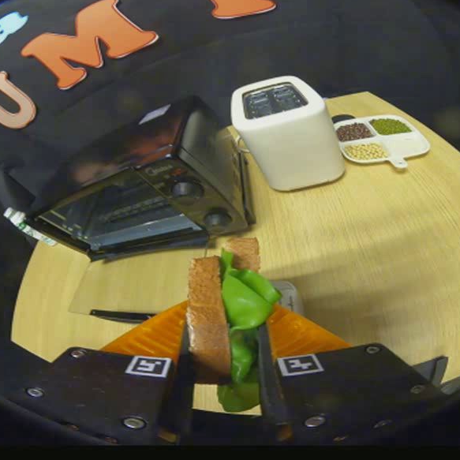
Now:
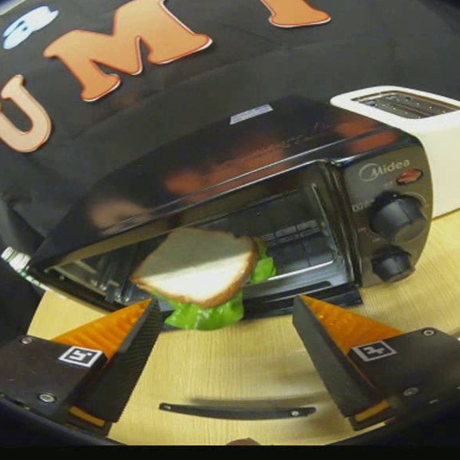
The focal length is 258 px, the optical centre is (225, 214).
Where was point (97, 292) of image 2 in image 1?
[66, 232]
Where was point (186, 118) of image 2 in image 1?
[142, 98]
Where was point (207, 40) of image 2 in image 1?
[155, 36]
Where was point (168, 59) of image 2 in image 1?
[123, 54]
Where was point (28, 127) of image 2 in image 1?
[16, 110]
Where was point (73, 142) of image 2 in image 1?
[55, 118]
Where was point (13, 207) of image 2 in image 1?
[8, 172]
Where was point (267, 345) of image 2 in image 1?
[161, 268]
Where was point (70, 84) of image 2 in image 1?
[46, 76]
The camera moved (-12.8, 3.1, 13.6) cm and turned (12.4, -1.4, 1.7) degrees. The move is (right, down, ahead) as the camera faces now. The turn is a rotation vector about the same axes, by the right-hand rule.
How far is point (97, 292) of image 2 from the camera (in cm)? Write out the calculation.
In image 1: (66, 232)
Lens distortion: too large to triangulate
Estimated depth: about 26.8 cm
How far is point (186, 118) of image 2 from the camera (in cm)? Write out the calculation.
In image 1: (142, 98)
Lens distortion: too large to triangulate
Estimated depth: about 53.3 cm
